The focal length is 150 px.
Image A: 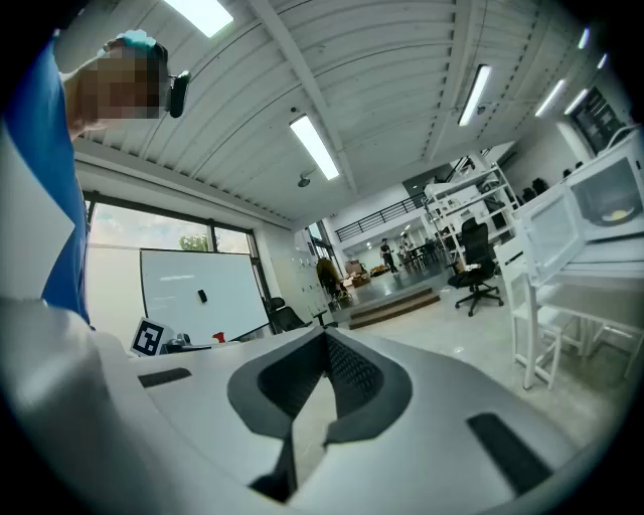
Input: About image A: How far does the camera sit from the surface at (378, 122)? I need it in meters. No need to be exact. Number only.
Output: 1.8
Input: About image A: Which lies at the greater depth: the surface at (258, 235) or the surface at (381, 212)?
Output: surface at (381, 212)
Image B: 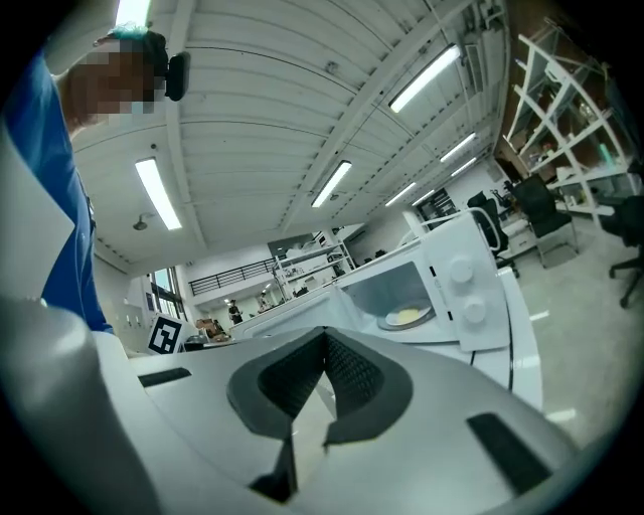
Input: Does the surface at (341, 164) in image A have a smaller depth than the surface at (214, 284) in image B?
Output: yes
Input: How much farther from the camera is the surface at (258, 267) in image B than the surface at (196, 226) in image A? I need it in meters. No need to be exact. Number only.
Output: 1.9
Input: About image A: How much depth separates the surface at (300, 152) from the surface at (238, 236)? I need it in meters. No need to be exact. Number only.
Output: 0.9
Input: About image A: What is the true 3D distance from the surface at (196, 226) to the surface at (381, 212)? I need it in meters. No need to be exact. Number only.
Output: 4.3
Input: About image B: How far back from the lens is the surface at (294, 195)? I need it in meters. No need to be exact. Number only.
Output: 3.1
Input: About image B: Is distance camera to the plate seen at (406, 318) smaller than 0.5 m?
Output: yes
